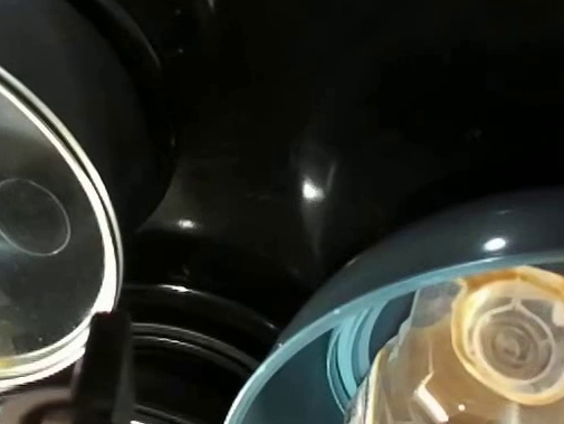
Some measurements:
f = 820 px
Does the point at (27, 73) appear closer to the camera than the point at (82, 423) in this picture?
No.
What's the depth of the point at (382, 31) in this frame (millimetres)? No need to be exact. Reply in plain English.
Maybe 358 millimeters.
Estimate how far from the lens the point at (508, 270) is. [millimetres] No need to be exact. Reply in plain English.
Its depth is about 278 millimeters.
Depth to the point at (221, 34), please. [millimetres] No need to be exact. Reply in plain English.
Maybe 368 millimeters.
